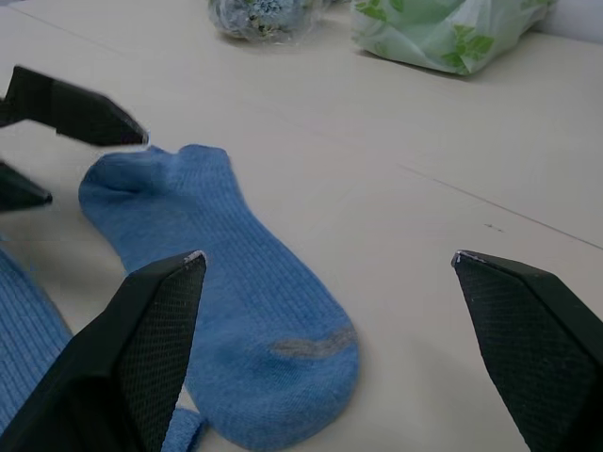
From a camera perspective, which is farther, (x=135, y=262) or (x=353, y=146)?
(x=353, y=146)

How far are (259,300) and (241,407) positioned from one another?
50mm

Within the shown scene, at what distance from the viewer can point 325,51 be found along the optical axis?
1.419 feet

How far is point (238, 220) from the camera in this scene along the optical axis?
220mm

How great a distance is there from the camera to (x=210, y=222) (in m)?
0.217

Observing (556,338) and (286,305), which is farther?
(286,305)

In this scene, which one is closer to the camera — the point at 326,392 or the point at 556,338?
the point at 556,338

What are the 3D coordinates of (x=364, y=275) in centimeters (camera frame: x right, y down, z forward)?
(3.4, 2.7, 19.5)

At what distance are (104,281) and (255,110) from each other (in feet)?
0.635

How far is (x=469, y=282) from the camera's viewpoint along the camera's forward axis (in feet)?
0.305

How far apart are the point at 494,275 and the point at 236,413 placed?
108mm

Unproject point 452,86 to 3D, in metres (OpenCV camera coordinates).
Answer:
(0.153, -0.140, 0.368)

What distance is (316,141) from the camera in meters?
0.287

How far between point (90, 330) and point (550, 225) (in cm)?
25.0

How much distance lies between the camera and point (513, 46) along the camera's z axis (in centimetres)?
44.5

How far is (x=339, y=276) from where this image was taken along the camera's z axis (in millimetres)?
195

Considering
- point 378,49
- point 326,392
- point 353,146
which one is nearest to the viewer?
point 326,392

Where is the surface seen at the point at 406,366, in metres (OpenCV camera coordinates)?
(0.045, 0.060, 0.155)

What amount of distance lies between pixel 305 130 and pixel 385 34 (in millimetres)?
184

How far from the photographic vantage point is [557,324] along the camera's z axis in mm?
63

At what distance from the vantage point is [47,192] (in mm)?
140

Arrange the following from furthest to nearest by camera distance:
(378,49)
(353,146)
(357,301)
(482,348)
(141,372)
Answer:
(378,49) → (353,146) → (357,301) → (482,348) → (141,372)

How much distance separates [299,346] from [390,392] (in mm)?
42
